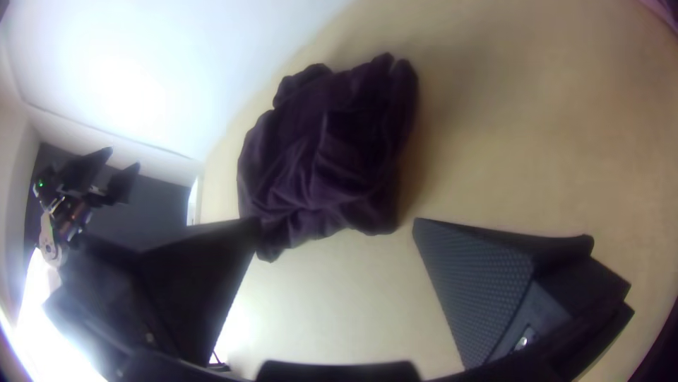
### Which is the more faraway one, point <365, 92> or point <214, 173>? Reply in plain English.
Looks like point <214, 173>.

### What is the direct line distance between point <214, 173> and point <465, 158> in mm? Reply in plain English.
Close to 693 millimetres.

### Give the 3D distance separating point <288, 100> and point <342, 37>. [mm] Reply in plain English.
Roughly 142 millimetres.

### What is the depth value of point <342, 37> in mm? Reply in plain English.
Maybe 332 millimetres.

### In terms of depth, which comes first from the camera: point <288, 100> or point <465, 158>? Reply in plain English.
Point <465, 158> sits closer.

